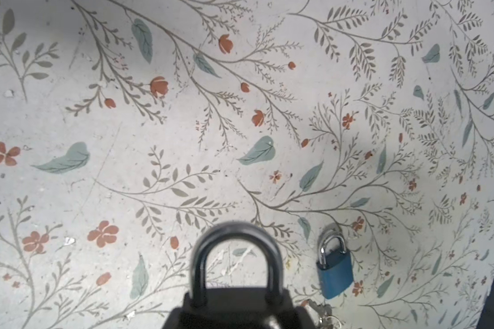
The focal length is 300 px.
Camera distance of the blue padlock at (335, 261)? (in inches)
Approximately 11.4 inches.
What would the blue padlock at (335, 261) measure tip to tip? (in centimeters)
Approximately 6.0 centimeters.
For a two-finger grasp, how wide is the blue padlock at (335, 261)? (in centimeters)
Approximately 3.6 centimeters.
